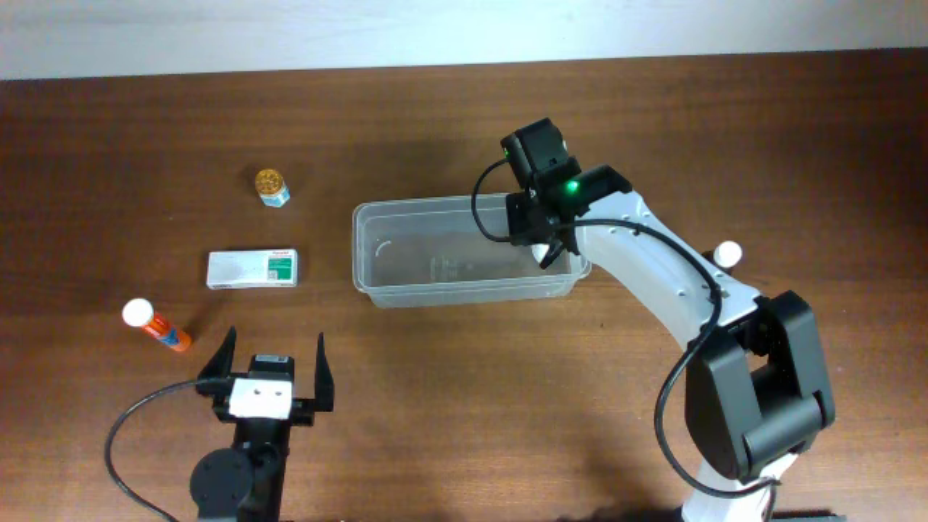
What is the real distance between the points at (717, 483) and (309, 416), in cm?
41.1
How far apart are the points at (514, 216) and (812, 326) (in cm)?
39.6
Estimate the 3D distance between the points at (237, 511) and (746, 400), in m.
0.43
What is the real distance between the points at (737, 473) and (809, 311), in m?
0.13
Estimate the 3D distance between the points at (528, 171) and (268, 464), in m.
0.40
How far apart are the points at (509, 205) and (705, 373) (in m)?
0.39
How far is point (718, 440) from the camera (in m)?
0.49
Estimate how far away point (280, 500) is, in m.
0.67
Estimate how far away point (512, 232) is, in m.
0.81
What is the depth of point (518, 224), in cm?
80.7
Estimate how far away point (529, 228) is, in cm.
80.7
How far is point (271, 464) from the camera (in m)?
0.67
